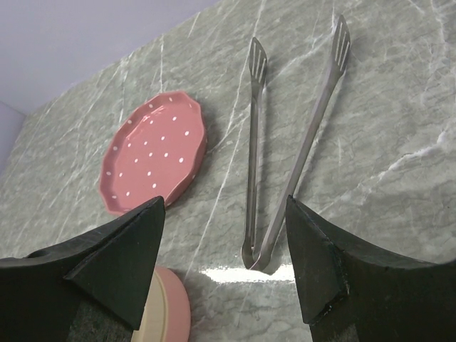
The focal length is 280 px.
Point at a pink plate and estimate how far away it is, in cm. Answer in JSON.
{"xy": [154, 156], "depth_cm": 39.8}
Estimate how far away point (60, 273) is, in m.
0.063
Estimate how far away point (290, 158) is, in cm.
29.4
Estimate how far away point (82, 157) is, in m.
0.529
